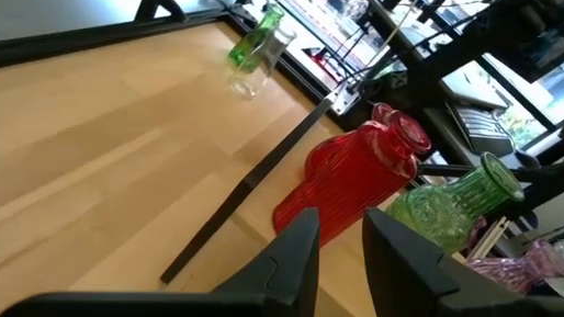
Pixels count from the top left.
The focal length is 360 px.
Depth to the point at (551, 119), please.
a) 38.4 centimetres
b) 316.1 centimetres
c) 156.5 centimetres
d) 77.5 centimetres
b
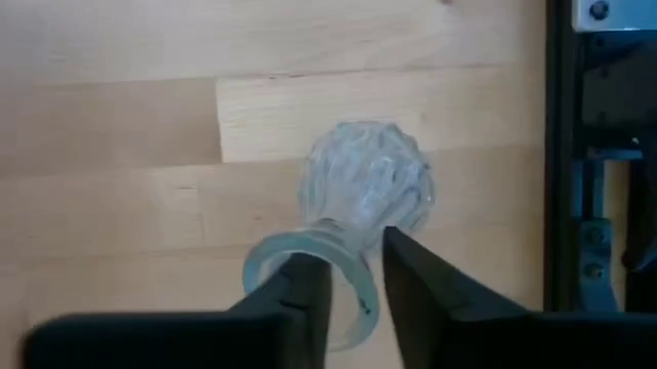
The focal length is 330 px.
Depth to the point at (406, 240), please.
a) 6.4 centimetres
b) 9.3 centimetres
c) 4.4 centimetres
b
